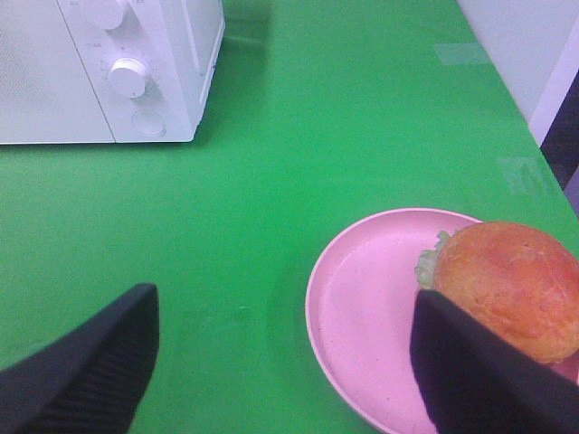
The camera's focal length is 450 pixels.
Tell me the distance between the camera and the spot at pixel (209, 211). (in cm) About 43.1 cm.
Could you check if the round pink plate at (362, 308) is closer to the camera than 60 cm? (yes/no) Yes.
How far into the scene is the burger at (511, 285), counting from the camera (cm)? About 24.6 cm.
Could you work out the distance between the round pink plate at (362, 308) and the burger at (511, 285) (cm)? About 11.9 cm.
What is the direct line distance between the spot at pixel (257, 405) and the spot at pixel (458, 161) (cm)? About 31.4 cm.
